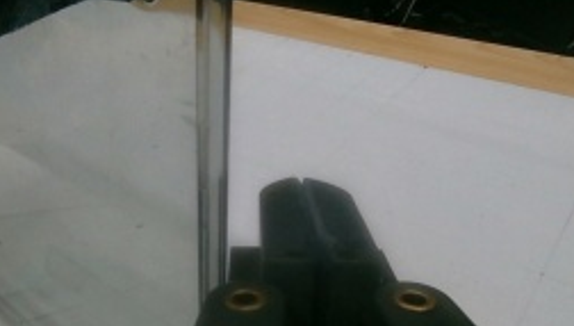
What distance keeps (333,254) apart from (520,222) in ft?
0.61

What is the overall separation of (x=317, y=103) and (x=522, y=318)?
0.19m

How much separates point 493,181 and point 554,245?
0.157 ft

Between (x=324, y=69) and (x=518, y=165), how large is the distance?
0.521ft

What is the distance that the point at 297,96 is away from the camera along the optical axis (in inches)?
13.60

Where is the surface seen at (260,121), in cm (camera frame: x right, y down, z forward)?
(-1.7, -2.6, 32.2)

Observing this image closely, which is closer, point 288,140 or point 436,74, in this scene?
point 288,140

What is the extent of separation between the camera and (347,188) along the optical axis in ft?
0.86

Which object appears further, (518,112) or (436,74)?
(436,74)

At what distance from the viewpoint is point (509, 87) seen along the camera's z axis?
1.093 feet

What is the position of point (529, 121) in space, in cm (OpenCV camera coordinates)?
(14.2, -2.3, 30.0)

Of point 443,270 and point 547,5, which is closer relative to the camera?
point 443,270

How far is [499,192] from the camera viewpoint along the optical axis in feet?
0.82

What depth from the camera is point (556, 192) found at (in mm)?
248

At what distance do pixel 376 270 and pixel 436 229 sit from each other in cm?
16.6

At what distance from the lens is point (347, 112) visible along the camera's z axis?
1.062 feet

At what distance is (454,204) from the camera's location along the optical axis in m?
0.25

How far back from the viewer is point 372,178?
0.27 m

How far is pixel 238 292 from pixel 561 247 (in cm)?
19.6

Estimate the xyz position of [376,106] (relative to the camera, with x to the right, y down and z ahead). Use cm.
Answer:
(5.8, -3.6, 32.8)

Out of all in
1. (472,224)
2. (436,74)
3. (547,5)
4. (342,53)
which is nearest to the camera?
(472,224)

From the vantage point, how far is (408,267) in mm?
215

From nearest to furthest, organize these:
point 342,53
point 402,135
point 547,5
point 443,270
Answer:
point 443,270 → point 402,135 → point 342,53 → point 547,5
